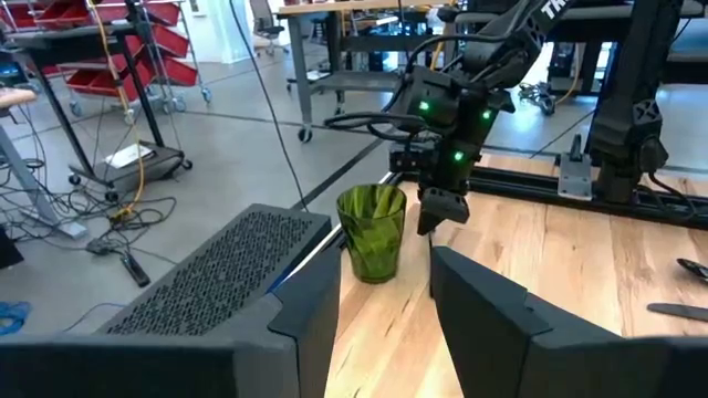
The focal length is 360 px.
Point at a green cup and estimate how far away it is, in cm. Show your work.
Position in the image: (372, 203)
Opposite edges: (371, 185), (371, 282)
Span in the image = 282 - 185 = 97 px
True span ≈ 13.3 cm
Distance from the camera = focal length · true span / span in the image = 360 · 13.3 / 97 = 49.4 cm
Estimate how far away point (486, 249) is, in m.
0.538
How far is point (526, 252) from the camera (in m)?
0.524
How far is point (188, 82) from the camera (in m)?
3.995
